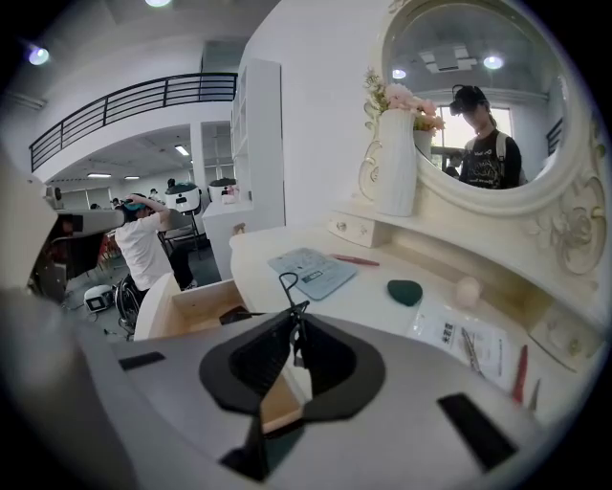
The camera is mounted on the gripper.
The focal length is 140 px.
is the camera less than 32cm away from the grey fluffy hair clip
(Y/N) not visible
What distance separates point column 299, row 239 from the reddish pen located at column 357, row 259? 17.7cm
Could you estimate how far point column 267, row 135 is from the camera? 83.1cm
Where in the image can you see a pale blue flat packet? column 316, row 271
Distance of the thin looped clip from the lens? 22.8cm
